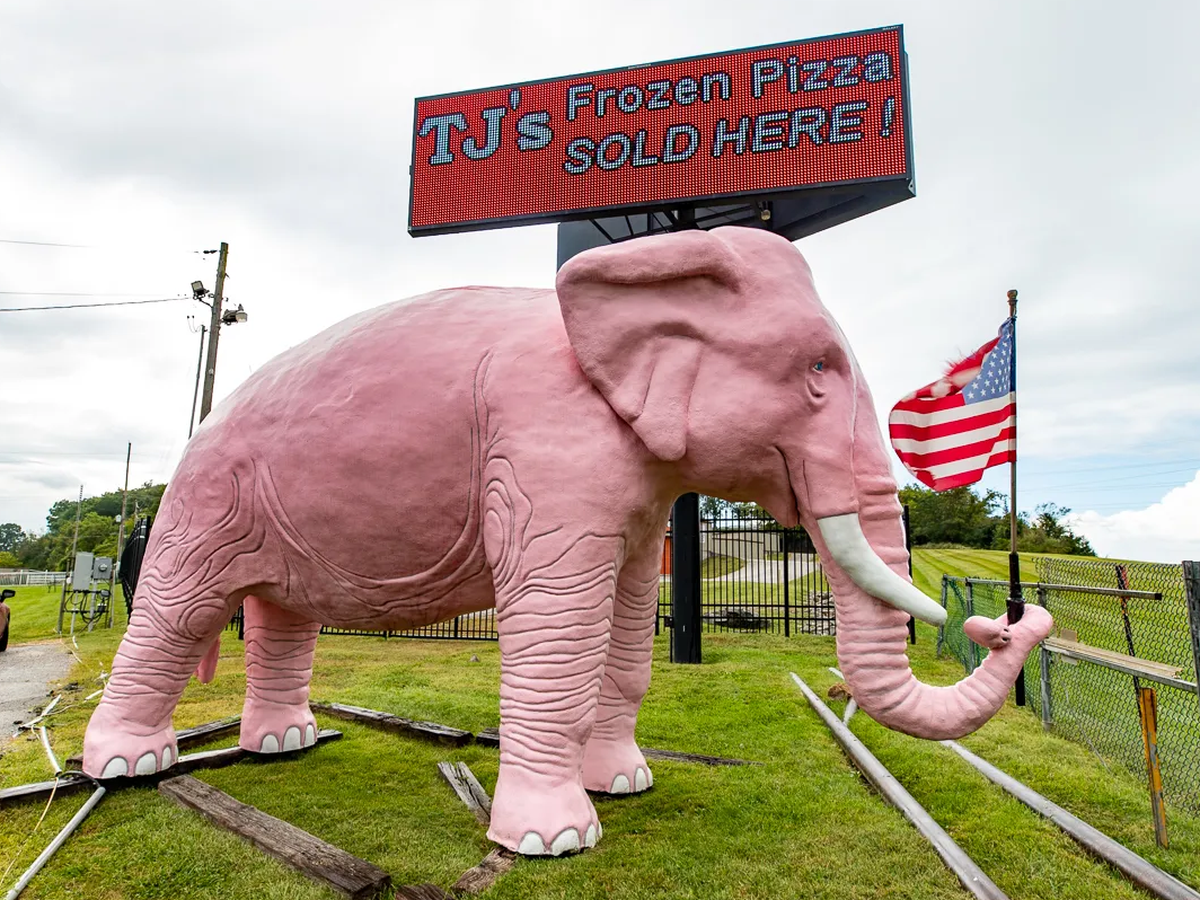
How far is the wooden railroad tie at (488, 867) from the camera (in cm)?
277.7
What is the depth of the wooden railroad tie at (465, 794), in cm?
389.5
